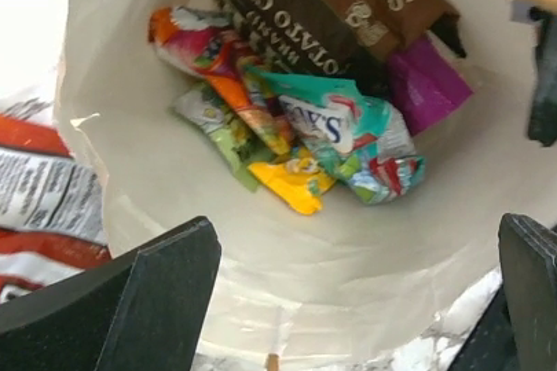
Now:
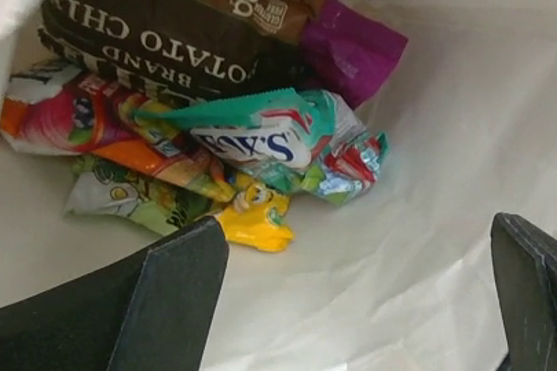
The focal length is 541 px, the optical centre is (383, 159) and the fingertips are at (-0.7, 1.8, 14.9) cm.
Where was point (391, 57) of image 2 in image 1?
[453, 101]
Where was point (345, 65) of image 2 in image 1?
[415, 93]
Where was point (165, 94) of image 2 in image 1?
[276, 64]
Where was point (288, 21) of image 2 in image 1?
[382, 41]
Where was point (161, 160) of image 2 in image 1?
[248, 103]
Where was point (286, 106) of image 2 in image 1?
[347, 95]
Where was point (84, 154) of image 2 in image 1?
[200, 77]
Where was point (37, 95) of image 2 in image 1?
[190, 25]
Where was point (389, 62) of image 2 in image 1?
[451, 105]
